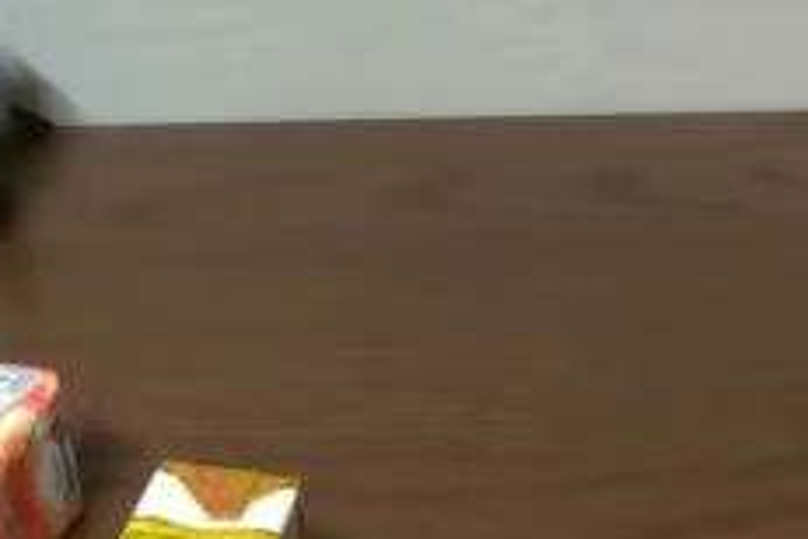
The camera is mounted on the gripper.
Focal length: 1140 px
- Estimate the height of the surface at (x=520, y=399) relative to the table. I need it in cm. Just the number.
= 0.0
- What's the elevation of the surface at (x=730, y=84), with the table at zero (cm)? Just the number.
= 1.6
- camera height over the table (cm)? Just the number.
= 24.3
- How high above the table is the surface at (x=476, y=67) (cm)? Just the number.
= 2.8
